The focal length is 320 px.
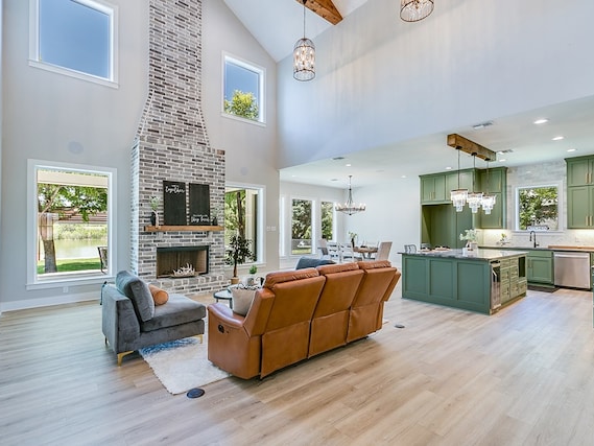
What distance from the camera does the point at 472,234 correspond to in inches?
258

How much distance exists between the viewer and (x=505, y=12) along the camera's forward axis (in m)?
4.76

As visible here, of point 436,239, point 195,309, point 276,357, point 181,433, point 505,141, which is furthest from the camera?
point 436,239

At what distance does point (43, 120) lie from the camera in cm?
564

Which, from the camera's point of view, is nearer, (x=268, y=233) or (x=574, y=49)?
(x=574, y=49)

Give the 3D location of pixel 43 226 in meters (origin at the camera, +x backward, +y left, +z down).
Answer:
(-6.13, 4.87, 0.06)

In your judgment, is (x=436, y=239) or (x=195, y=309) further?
(x=436, y=239)

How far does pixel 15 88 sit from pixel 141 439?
6.17m

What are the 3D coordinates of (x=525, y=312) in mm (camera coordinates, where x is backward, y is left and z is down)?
(-5571, -3896, 1530)

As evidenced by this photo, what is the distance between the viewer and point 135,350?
346 cm

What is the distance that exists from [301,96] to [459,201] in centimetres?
463

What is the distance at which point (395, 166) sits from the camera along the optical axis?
8853mm

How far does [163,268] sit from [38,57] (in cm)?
439

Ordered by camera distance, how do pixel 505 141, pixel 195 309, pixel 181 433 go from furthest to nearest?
pixel 505 141
pixel 195 309
pixel 181 433

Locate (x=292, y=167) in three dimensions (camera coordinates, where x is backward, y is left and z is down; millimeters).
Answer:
(-8780, 117, -1504)

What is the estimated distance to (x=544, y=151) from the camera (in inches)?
280

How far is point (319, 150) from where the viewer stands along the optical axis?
7.75m

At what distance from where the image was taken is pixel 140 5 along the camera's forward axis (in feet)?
21.9

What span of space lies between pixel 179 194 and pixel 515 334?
20.5 ft

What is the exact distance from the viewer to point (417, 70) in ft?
19.1

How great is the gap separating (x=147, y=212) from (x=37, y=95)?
269 cm

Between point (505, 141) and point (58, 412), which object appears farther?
point (505, 141)

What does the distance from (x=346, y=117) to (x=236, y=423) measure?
6219 millimetres
